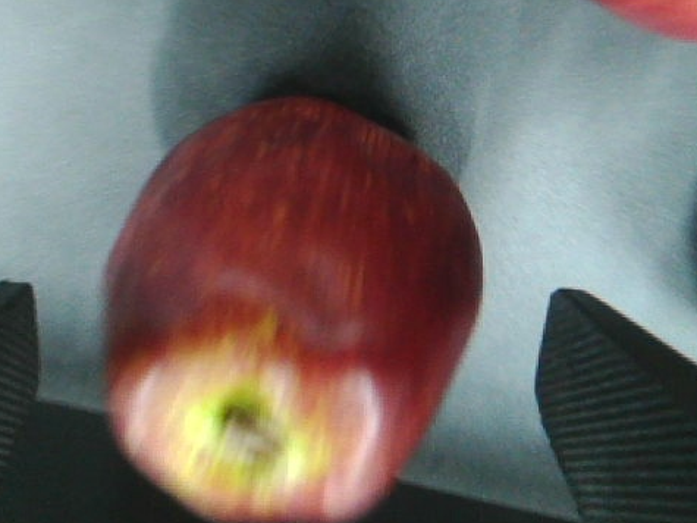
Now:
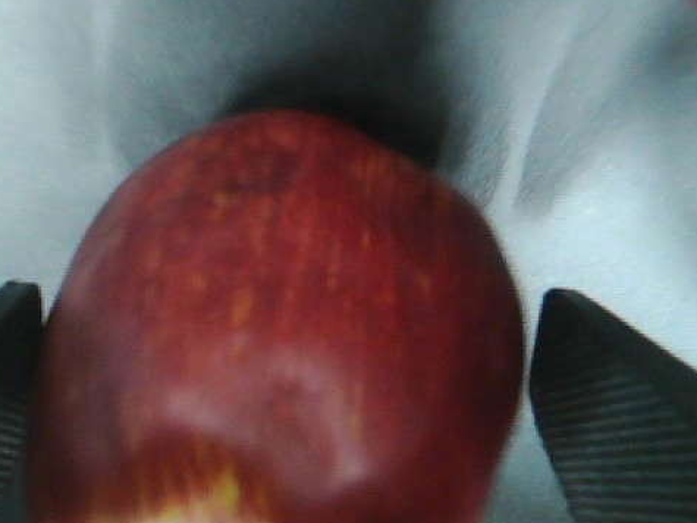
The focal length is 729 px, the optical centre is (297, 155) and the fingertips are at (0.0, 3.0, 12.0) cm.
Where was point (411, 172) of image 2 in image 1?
[401, 143]
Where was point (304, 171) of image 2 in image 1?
[324, 133]
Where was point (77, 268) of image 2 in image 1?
[148, 196]
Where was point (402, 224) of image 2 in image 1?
[394, 174]
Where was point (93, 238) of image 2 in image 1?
[161, 176]
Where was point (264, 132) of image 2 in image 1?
[293, 107]
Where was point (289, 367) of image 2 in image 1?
[312, 256]
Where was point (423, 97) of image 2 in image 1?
[408, 94]
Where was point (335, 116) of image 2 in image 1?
[342, 104]
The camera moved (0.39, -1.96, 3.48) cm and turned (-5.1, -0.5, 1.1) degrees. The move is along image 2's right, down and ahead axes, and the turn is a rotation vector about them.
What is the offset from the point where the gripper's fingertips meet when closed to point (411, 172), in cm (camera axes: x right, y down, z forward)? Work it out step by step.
In image 1: (401, 143)
Lens distortion: small
Corrected for the turn = (401, 143) rotated by (5.1, 0.5, -1.1) degrees = (407, 76)
Disparity in y = 76 - 172 = -96 px
Pixels from centre = 76 - 155 = -79 px
Depth = (focal length · move down - pixels from centre · move ahead) / disparity = (729 · (-1.96) - (-79) · 3.48) / (-96) = (-1428.84 - (-274.92)) / (-96) = -1153.92 / (-96) = 12.0 cm
Right of the camera = (x - centre x) · depth / focal length = (411 - 297) · 12.0 / 729 = 1.9 cm
Down from the camera = (y - centre y) · depth / focal length = (172 - 155) · 12.0 / 729 = 0.3 cm
From the fingertips = (right, down, depth) - fingertips = (1.9, 0.3, 12.0) - (0.0, 3.0, 12.0) = (1.9, -2.7, 0.0) cm
Would closing now pinch that exact spot? no
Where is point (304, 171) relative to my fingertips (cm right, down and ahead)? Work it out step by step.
In image 1: (324, 133)
Lens distortion: small
Corrected for the turn = (324, 133) rotated by (5.1, 0.5, -1.1) degrees = (330, 67)
Disparity in y = 67 - 171 = -104 px
Pixels from centre = 67 - 155 = -88 px
Depth = (focal length · move down - pixels from centre · move ahead) / disparity = (729 · (-1.96) - (-88) · 3.48) / (-104) = (-1428.84 - (-306.24)) / (-104) = -1122.6 / (-104) = 10.8 cm
Right of the camera = (x - centre x) · depth / focal length = (304 - 297) · 10.8 / 729 = 0.1 cm
Down from the camera = (y - centre y) · depth / focal length = (171 - 155) · 10.8 / 729 = 0.2 cm
From the fingertips = (right, down, depth) - fingertips = (0.1, 0.2, 10.8) - (0.0, 3.0, 12.0) = (0.1, -2.8, -1.2) cm
Would closing now pinch that exact spot? no
